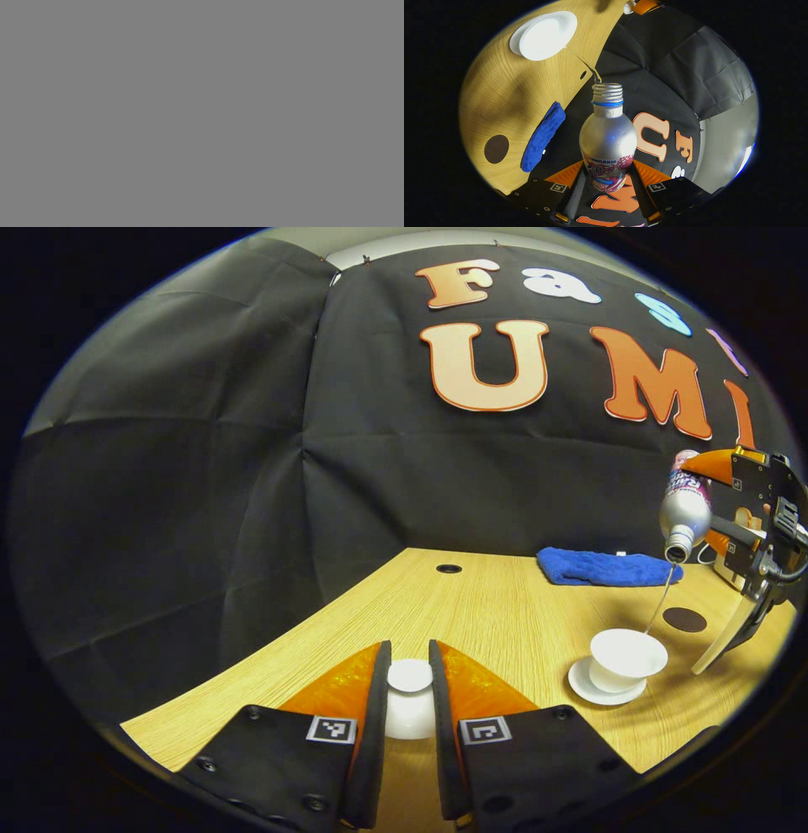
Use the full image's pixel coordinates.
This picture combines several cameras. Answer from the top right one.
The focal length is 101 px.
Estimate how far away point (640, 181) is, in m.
0.08
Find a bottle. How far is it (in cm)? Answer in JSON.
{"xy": [608, 138], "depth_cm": 8.3}
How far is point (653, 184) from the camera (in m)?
0.07
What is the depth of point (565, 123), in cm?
41.9
